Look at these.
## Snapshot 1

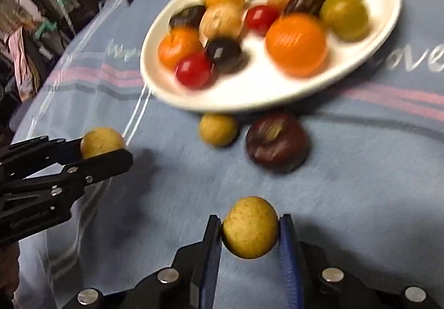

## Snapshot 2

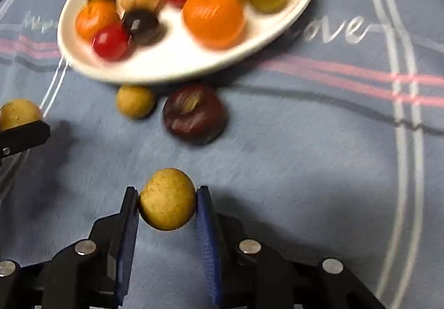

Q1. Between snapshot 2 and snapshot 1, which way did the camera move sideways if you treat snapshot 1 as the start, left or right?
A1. right

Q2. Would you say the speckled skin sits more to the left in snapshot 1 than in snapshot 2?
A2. no

